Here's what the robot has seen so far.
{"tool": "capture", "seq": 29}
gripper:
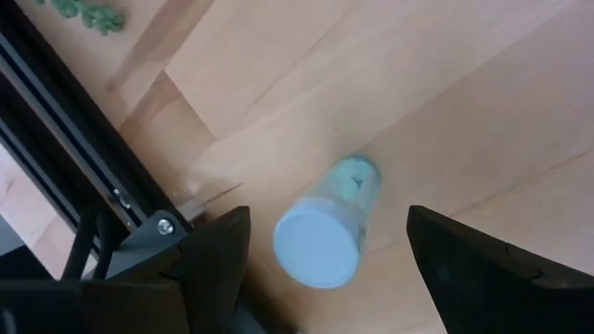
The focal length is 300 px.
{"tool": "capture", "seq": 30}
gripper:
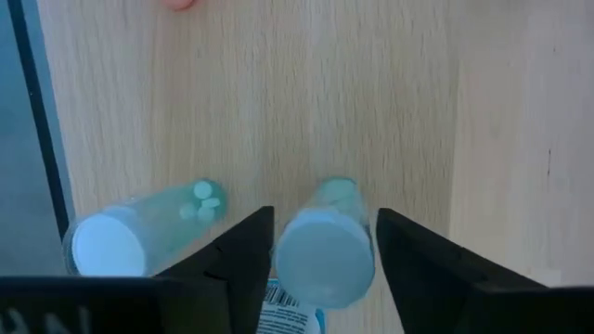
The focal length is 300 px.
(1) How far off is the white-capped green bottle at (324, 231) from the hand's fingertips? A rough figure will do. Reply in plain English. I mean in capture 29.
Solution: The white-capped green bottle at (324, 231) lies roughly 3 centimetres from the fingertips.
